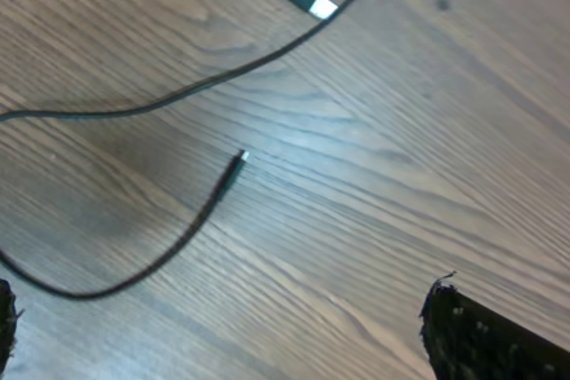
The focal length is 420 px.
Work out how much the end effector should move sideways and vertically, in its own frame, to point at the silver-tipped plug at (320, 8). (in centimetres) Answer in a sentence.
Move the gripper 6.8 cm to the right and 3.4 cm up.
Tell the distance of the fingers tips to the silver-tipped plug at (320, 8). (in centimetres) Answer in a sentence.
The gap from the gripper tips to the silver-tipped plug at (320, 8) is around 25.6 cm.
